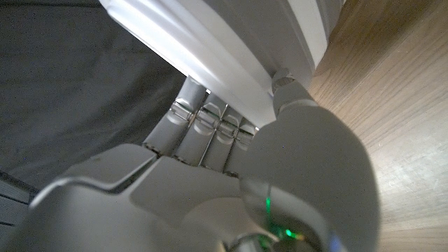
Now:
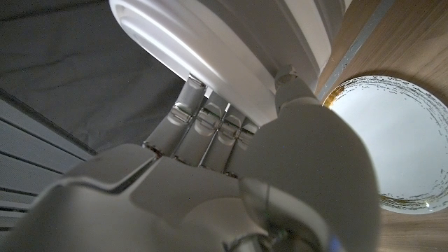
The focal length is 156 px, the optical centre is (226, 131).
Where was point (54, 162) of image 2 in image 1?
out of view
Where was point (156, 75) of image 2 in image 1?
[95, 82]
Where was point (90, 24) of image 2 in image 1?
out of view
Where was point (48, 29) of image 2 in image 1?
out of view
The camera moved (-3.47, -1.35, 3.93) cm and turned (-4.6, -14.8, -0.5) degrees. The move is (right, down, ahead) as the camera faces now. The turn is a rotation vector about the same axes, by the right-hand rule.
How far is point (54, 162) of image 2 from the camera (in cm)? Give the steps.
Same point in image 1: out of view, so can't triangulate
Depth by eye ≈ 109.7 cm
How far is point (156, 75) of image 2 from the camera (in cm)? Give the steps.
Same point in image 1: (95, 82)
Lens distortion: small
With the camera's turn undone = (95, 82) rotated by (4.6, 14.8, 0.5) degrees = (151, 76)
Parallax in x = 151 - 156 = -5 px, too small to triangulate
Depth by eye ≈ 50.2 cm
